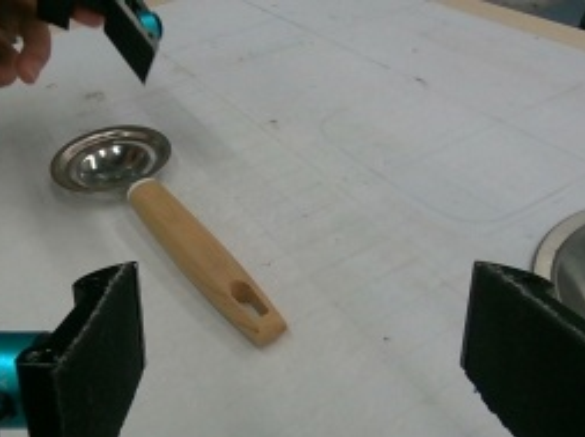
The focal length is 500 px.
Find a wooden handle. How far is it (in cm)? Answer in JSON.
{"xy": [202, 257], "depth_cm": 23.2}
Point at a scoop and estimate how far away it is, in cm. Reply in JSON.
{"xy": [114, 158], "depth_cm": 32.4}
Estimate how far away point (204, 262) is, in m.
0.230
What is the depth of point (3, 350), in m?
0.075
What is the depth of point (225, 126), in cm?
35.0
